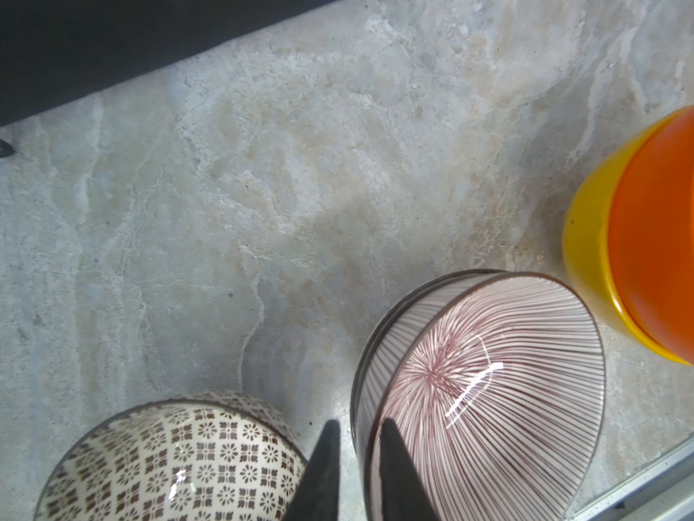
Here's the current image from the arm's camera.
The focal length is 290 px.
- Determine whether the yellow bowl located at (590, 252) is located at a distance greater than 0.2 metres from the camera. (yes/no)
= no
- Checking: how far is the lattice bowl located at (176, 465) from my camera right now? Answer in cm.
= 16.9
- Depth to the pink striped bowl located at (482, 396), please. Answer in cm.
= 13.6
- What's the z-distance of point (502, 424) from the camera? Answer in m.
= 0.131
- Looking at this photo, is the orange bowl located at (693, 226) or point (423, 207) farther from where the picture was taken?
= point (423, 207)
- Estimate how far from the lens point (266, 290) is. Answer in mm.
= 180
